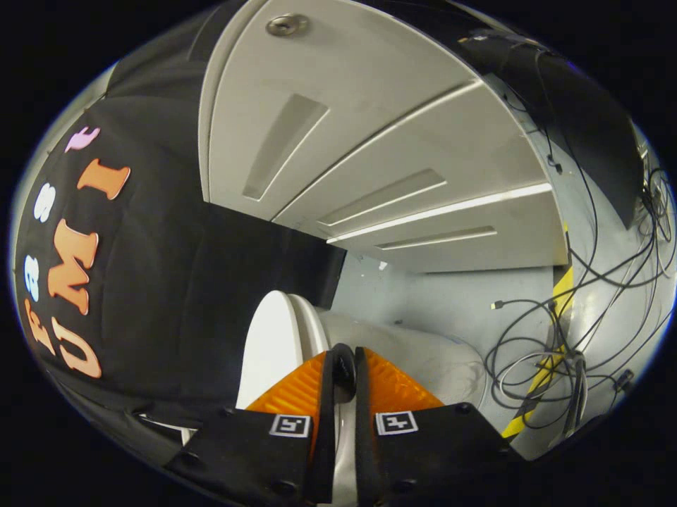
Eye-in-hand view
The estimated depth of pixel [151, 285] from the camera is 643 mm.
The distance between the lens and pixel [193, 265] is 738 mm.
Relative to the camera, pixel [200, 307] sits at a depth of 767 mm.
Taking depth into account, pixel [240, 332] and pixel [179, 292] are 324 mm apart.
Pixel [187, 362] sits 733 mm from the camera.
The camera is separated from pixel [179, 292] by 713 mm.
